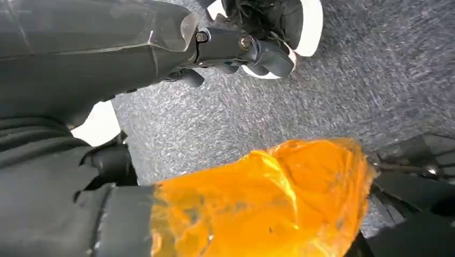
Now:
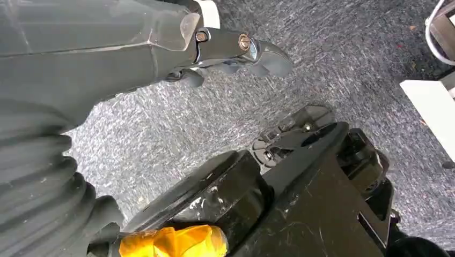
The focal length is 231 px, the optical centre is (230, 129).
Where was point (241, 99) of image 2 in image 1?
[333, 113]
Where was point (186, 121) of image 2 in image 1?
[266, 127]
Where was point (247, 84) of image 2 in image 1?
[343, 97]
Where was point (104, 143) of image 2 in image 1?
[185, 134]
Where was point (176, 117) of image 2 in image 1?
[256, 121]
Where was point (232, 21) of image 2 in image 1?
[338, 21]
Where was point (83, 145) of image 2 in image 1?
[169, 132]
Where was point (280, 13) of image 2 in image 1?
[407, 11]
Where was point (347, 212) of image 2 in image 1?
out of view
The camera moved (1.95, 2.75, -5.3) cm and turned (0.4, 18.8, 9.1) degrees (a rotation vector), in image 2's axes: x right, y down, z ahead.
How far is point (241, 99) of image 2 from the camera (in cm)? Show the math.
In image 1: (333, 113)
Lens distortion: small
Corrected for the turn = (333, 113) rotated by (-0.4, -18.8, -9.1) degrees = (248, 107)
Shift in y = 107 - 99 = 8 px, too small to triangulate
Depth ≈ 69.4 cm
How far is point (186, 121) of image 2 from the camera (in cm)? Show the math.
In image 1: (266, 127)
Lens distortion: small
Corrected for the turn = (266, 127) rotated by (-0.4, -18.8, -9.1) degrees = (189, 129)
Shift in y = 129 - 121 = 8 px, too small to triangulate
Depth ≈ 77.8 cm
